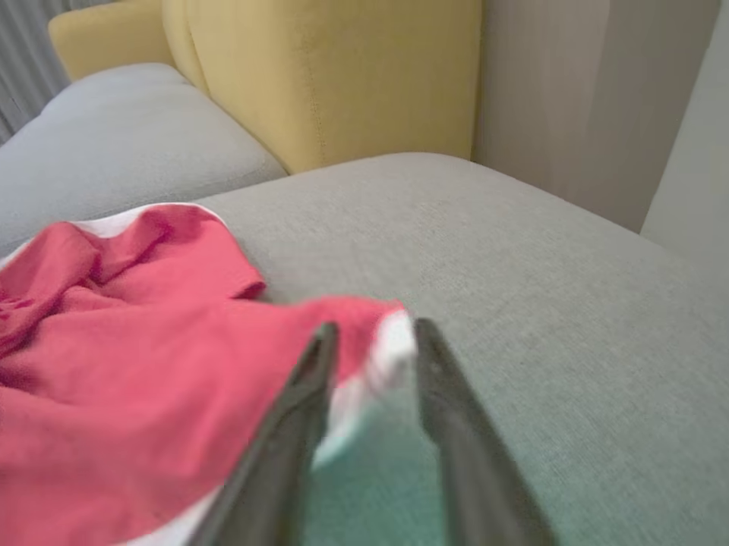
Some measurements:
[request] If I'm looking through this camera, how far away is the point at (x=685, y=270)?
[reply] 0.229 metres.
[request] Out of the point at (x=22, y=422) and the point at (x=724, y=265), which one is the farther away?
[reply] The point at (x=724, y=265).
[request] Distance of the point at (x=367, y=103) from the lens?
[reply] 0.541 metres.
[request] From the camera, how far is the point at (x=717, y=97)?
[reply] 0.530 metres.
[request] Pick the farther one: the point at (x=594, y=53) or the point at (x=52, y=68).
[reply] The point at (x=52, y=68).
